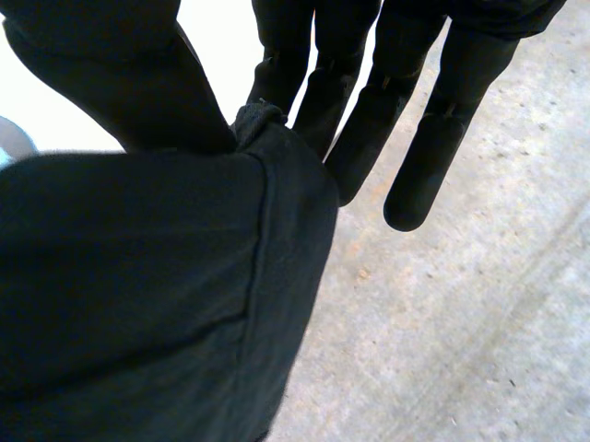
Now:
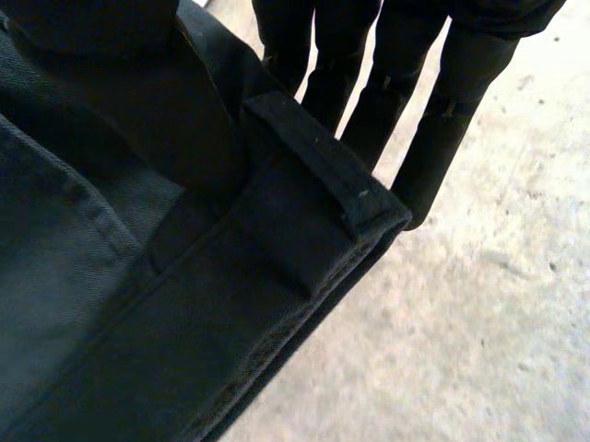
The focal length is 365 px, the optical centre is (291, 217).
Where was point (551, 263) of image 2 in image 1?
out of view
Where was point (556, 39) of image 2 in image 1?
out of view
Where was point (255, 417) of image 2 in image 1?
out of view
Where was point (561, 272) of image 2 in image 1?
out of view
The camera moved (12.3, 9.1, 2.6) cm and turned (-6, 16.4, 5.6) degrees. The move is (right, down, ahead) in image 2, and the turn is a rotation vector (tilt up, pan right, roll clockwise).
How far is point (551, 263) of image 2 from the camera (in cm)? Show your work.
Match in image 1: out of view, so can't triangulate
Depth by eye: about 52.4 cm
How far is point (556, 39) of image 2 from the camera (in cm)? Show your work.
Match in image 1: out of view, so can't triangulate
Depth by eye: about 60.3 cm
